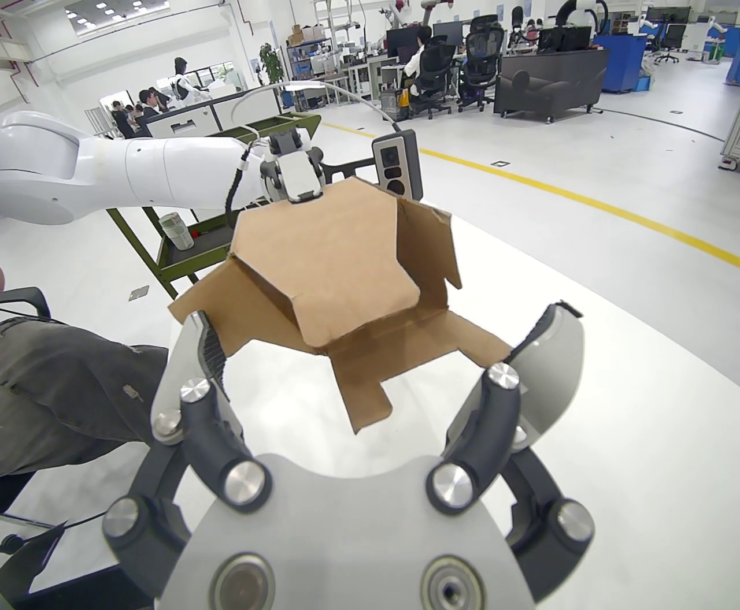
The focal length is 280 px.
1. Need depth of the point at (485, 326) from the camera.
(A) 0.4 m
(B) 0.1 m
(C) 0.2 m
(A) 0.4 m
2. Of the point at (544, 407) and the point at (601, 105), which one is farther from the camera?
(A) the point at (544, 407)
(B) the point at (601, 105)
(B) the point at (601, 105)
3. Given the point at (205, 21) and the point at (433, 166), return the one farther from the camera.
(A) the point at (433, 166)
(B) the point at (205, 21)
(B) the point at (205, 21)
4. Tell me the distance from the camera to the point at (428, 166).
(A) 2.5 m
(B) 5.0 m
(A) 2.5 m
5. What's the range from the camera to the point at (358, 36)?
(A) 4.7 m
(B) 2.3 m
(A) 4.7 m
